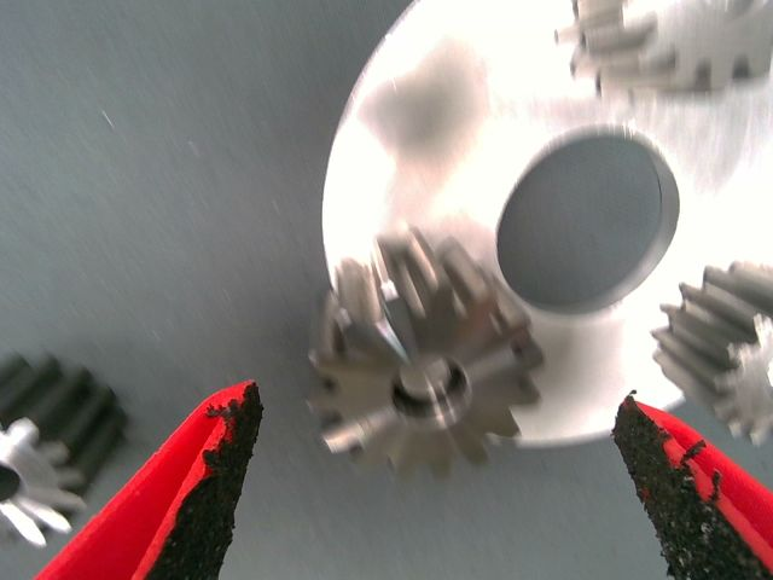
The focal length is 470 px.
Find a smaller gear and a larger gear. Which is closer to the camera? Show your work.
Smaller gear: pixel (715, 351), depth ≈ 11.9 cm
Larger gear: pixel (425, 353), depth ≈ 9.7 cm
Comparison: 9.7 < 11.9
Closer to the camera: larger gear
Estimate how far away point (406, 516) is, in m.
0.169
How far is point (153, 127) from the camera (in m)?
0.109
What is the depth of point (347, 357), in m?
0.097
